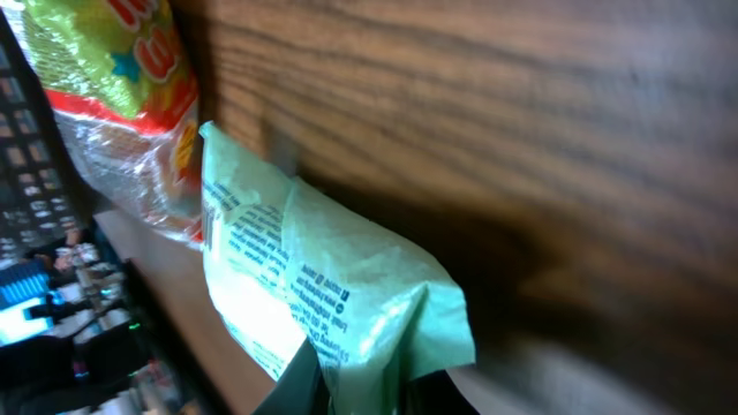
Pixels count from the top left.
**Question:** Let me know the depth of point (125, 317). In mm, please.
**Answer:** 471 mm

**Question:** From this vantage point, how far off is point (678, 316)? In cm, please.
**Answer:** 6.5 cm

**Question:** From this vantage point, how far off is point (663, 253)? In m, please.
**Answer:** 0.063 m

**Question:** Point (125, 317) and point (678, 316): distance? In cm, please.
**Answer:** 55.7 cm

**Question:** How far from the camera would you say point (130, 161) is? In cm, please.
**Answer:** 16.4 cm

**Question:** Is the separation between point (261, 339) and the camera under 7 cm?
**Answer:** No

